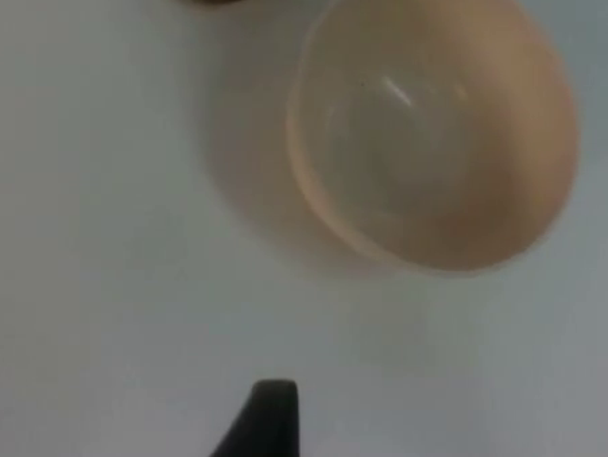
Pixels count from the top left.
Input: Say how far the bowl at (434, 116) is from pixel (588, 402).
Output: roughly 17.4 cm
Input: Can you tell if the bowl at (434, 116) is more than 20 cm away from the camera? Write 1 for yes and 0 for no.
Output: 1
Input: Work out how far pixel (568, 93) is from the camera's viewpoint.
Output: The depth is 39.0 cm.
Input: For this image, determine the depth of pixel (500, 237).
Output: The depth is 38.3 cm.
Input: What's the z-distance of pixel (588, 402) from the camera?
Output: 44.6 cm, roughly.
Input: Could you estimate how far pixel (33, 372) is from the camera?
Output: 35.1 cm.
